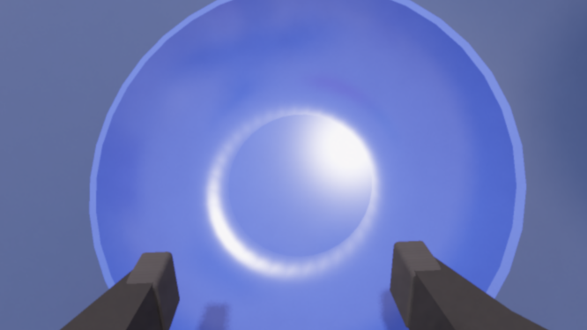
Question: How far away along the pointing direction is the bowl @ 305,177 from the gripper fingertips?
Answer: 73 mm

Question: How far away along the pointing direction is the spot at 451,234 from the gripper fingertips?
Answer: 33 mm

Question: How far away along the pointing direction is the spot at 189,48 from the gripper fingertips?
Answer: 93 mm

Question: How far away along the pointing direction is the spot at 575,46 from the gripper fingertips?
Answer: 89 mm

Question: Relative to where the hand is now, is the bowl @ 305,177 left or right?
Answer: right

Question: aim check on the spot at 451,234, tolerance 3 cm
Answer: no

